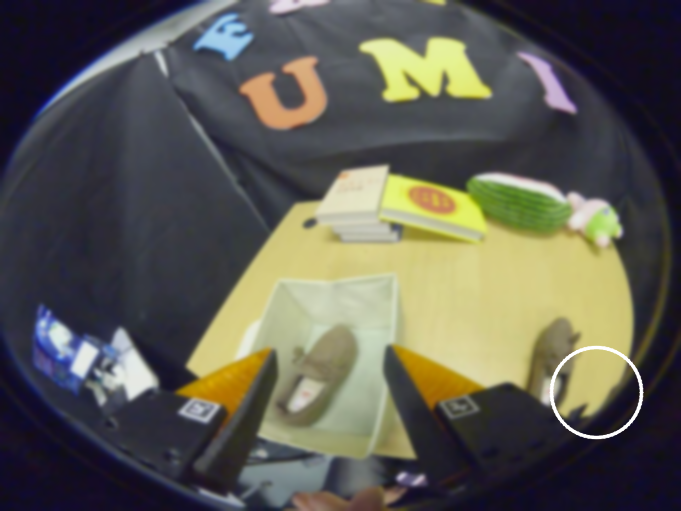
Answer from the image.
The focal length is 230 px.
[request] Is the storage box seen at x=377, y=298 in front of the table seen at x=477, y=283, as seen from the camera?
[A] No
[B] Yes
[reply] [B] Yes
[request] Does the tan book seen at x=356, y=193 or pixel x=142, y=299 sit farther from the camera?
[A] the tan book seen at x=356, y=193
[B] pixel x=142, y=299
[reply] [B] pixel x=142, y=299
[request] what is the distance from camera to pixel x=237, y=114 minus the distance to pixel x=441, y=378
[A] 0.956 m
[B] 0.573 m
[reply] [B] 0.573 m
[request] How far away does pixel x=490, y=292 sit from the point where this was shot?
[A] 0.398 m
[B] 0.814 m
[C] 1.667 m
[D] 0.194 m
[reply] [A] 0.398 m
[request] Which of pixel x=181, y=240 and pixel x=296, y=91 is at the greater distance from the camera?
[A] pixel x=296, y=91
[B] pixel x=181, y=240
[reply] [B] pixel x=181, y=240
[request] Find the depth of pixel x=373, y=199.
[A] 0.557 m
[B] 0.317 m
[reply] [A] 0.557 m
